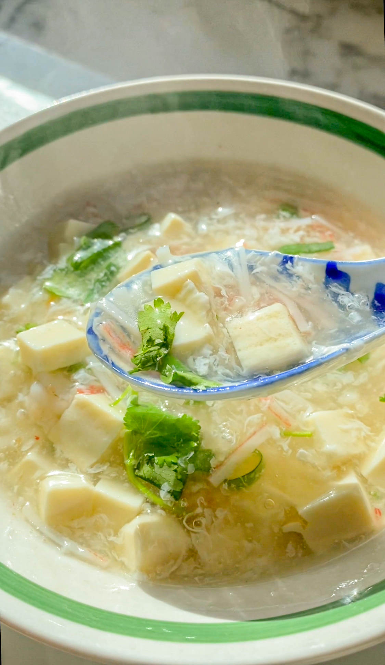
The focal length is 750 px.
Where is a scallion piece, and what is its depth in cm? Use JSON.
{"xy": [306, 248], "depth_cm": 30.2}
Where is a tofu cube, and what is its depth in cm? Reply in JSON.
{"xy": [337, 515], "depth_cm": 22.8}
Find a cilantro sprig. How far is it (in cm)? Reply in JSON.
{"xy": [162, 451], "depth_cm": 23.8}
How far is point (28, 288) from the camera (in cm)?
29.5
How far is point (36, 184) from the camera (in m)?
0.30
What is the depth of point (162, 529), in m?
0.23
